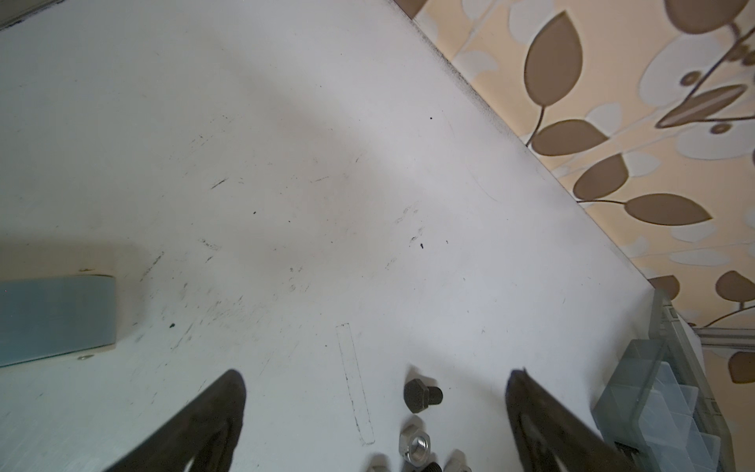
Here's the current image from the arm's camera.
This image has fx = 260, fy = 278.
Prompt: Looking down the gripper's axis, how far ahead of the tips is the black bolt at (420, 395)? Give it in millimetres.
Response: 80 millimetres

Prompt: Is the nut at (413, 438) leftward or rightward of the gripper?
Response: right

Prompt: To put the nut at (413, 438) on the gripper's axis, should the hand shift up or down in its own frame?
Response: down

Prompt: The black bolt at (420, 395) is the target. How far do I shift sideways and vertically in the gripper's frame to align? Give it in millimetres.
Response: 39 millimetres right, 125 millimetres down

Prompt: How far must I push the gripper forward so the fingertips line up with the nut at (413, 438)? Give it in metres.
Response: 0.062 metres

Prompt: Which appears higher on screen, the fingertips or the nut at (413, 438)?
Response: the fingertips

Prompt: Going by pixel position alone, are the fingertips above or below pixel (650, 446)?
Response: above

